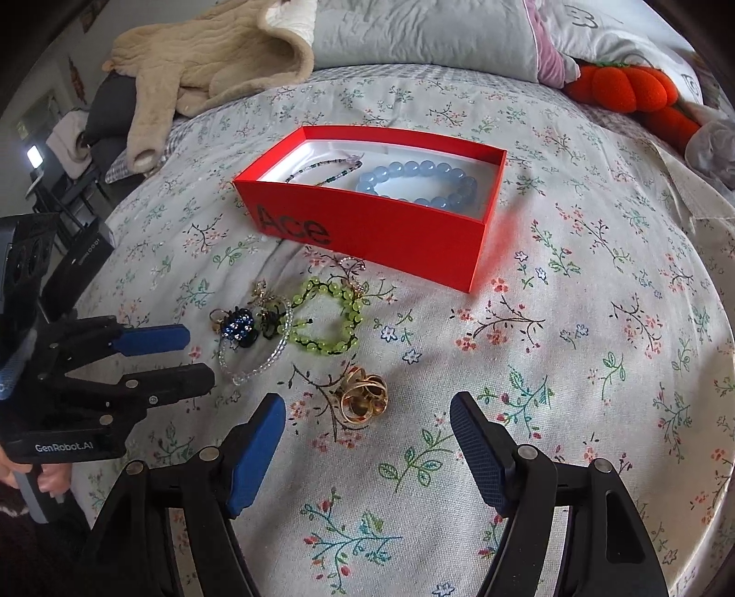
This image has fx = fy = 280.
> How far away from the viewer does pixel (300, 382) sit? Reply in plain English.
In this image, the depth of pixel (300, 382) is roughly 0.149 metres.
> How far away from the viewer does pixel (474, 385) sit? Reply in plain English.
In this image, the depth of pixel (474, 385) is roughly 0.137 metres.
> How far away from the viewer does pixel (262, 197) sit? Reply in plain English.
In this image, the depth of pixel (262, 197) is roughly 0.178 metres.
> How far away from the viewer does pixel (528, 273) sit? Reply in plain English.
In this image, the depth of pixel (528, 273) is roughly 0.164 metres.
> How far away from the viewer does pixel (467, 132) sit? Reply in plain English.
In this image, the depth of pixel (467, 132) is roughly 0.299 metres.
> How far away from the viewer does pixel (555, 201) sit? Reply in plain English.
In this image, the depth of pixel (555, 201) is roughly 0.195 metres.
